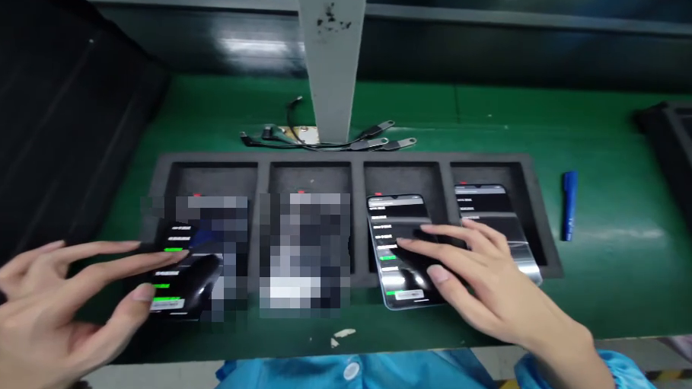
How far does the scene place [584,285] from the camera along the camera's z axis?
30.8 centimetres

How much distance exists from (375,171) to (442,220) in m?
0.125

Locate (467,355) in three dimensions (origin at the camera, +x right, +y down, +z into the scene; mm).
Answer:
(193, 340, 358)

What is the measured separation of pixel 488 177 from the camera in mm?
335

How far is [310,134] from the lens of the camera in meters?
0.352

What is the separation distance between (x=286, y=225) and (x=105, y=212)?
0.731 ft

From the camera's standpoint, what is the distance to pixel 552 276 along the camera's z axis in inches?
10.91

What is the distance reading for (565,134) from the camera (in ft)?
1.249

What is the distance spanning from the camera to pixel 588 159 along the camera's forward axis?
362 millimetres

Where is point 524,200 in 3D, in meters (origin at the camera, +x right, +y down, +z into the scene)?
(0.248, 0.011, 0.321)

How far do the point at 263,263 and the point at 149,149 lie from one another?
0.250 m

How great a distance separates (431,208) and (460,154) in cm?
10.8

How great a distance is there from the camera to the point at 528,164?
1.056 feet

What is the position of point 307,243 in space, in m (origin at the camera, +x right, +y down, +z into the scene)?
(-0.046, 0.078, 0.285)

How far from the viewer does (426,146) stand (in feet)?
1.179

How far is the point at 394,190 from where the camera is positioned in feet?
1.059

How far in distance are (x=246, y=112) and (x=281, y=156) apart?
158 mm

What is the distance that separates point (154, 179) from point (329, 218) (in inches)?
8.59
